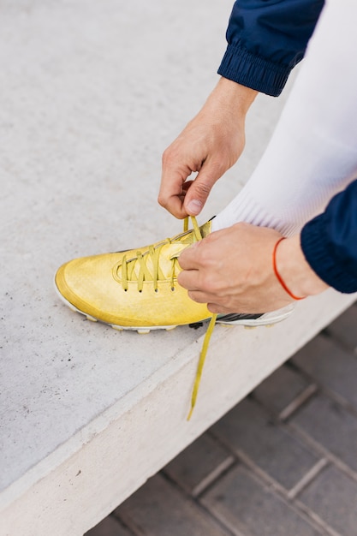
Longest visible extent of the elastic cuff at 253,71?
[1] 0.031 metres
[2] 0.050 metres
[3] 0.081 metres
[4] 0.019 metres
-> 3
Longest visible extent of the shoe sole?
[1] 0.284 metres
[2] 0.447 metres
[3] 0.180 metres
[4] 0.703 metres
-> 1
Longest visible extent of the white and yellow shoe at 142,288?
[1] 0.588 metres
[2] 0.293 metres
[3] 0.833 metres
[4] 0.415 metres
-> 2
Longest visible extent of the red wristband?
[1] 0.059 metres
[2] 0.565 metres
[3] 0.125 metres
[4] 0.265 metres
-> 1
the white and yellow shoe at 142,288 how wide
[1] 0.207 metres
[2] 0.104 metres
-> 2
